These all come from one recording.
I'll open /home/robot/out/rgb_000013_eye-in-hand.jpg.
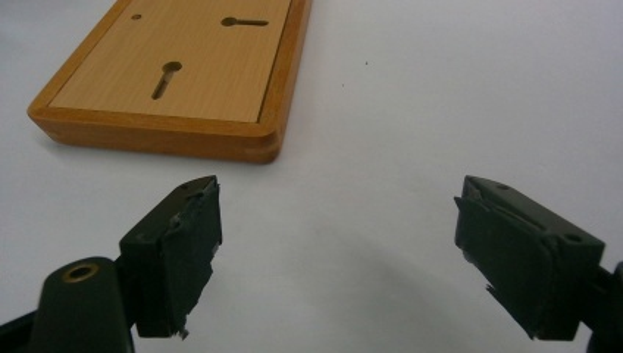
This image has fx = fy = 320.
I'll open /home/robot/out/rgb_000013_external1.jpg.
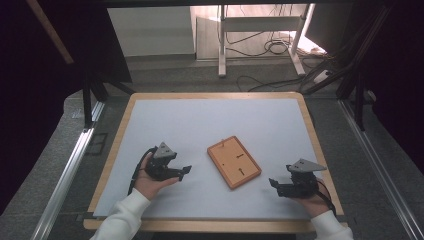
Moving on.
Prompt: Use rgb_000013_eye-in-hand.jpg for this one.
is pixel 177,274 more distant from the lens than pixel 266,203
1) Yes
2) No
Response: 2)

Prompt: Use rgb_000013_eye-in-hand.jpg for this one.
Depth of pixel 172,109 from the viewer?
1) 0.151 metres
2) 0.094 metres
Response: 1)

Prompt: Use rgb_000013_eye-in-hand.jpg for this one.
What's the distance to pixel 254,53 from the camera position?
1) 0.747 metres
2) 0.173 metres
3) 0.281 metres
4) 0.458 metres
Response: 2)

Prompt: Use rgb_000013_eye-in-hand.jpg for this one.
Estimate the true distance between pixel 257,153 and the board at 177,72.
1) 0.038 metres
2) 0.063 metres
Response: 2)

